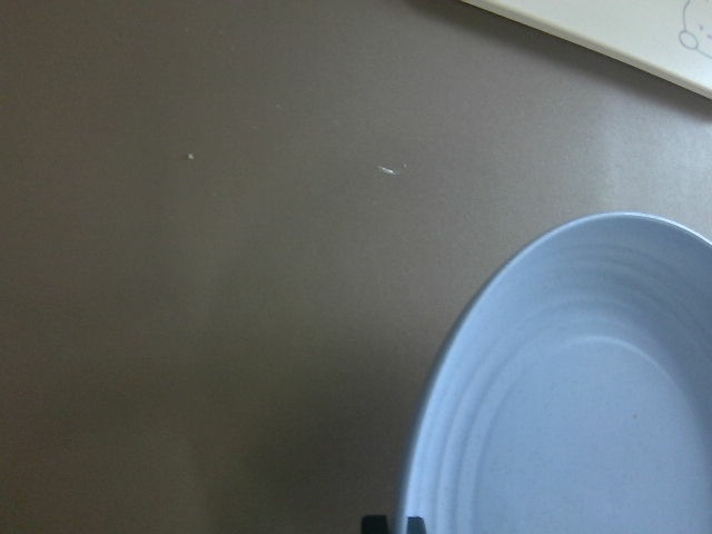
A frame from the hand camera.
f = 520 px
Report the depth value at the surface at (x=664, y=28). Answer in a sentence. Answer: Its depth is about 13.1 inches.
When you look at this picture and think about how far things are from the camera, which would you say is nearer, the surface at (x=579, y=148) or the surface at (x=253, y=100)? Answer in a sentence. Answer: That's the surface at (x=253, y=100).
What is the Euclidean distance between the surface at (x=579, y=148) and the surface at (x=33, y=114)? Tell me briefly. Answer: Roughly 10.5 inches.
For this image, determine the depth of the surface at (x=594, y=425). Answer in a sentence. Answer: Its depth is about 7.6 inches.
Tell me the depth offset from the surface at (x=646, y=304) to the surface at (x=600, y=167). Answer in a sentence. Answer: It's 3.9 inches deeper.
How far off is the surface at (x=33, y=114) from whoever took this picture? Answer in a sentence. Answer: It's about 7.3 inches away.
